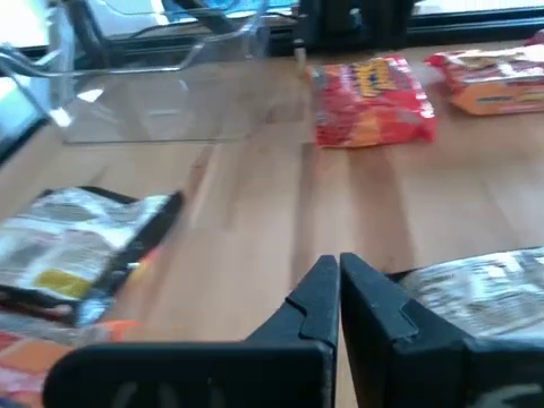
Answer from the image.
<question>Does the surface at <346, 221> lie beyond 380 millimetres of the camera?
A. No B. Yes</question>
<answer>A</answer>
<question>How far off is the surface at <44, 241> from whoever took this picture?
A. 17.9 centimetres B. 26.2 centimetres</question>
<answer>B</answer>
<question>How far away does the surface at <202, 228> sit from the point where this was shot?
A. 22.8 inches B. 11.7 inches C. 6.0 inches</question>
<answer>B</answer>
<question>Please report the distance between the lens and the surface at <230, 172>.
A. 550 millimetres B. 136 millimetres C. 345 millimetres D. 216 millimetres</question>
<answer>C</answer>
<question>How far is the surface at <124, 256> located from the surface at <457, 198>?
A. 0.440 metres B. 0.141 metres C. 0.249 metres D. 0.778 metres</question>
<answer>C</answer>
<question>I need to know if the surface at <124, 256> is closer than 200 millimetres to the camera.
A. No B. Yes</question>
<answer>A</answer>
